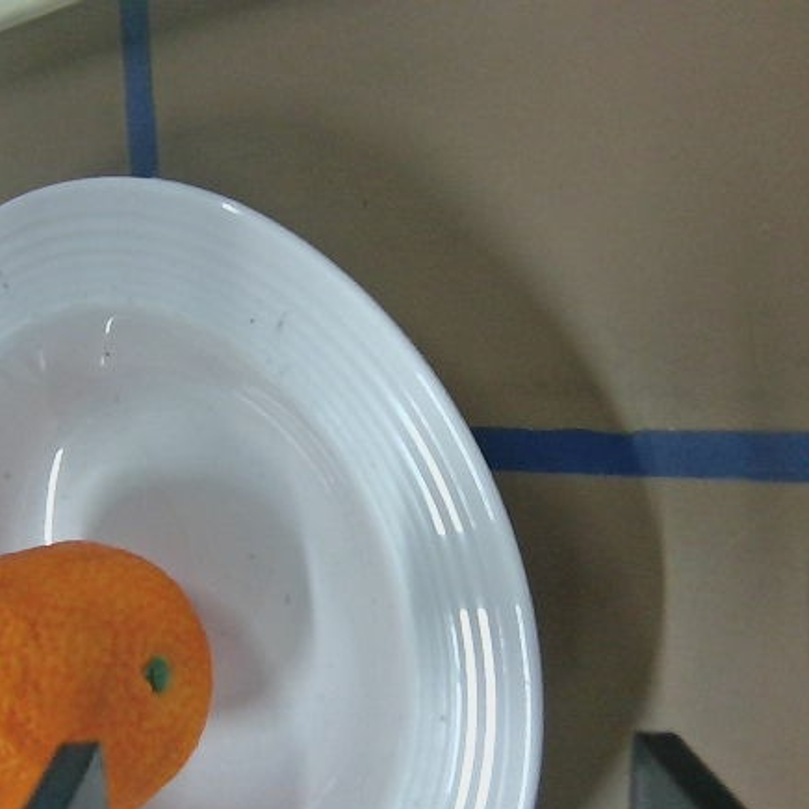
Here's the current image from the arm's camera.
**Question:** sideways move needed to align with the orange? No need to be exact. Don't use digits.
**Answer:** Six centimetres to the left

**Question:** How far in front of the end effector tip, along its axis, is the white round plate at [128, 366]? No need to be exact. Don't use digits.
**Answer:** Seven centimetres

**Question:** Left or right: where is the white round plate relative to the jaws?
**Answer:** Left

**Question:** What is the up/down distance the TCP must travel in the tool frame to align with the white round plate? No need to be exact. Don't use digits.
**Answer:** Seven centimetres up

